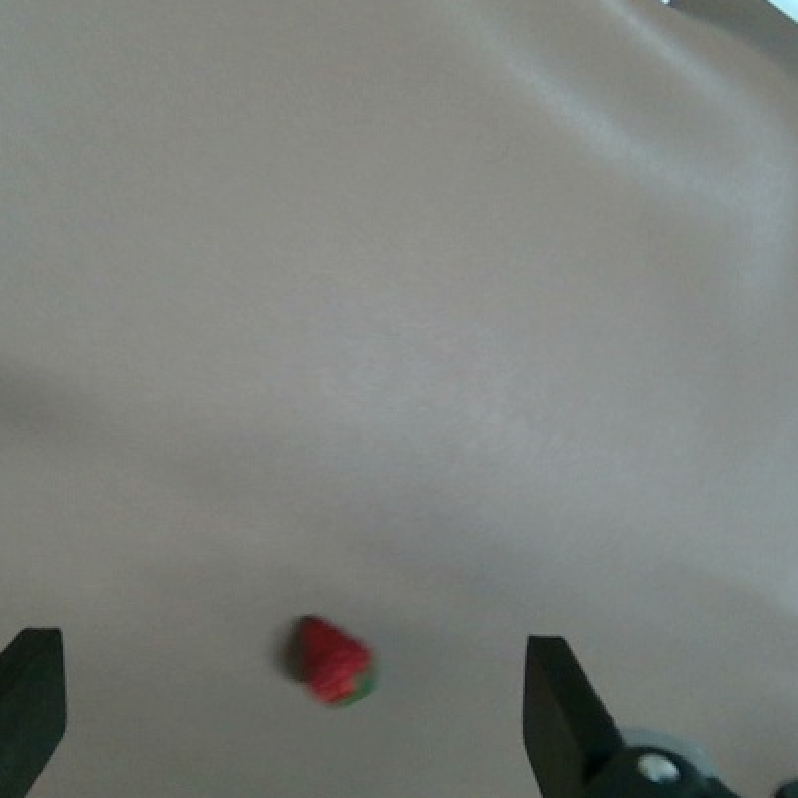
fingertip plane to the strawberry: 169 millimeters.
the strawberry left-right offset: 4 millimeters right.
